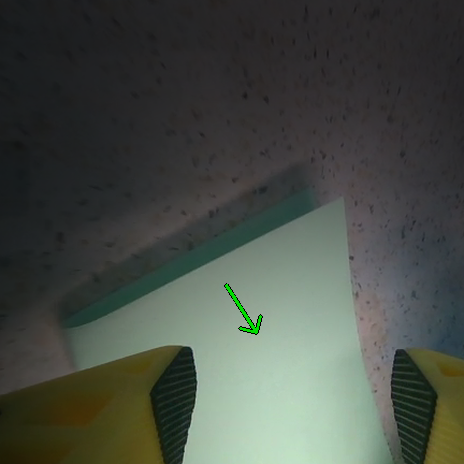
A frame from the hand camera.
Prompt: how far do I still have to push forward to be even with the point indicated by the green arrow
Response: about 4.5 cm

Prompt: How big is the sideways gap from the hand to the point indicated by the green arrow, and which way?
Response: 1.3 cm to the left

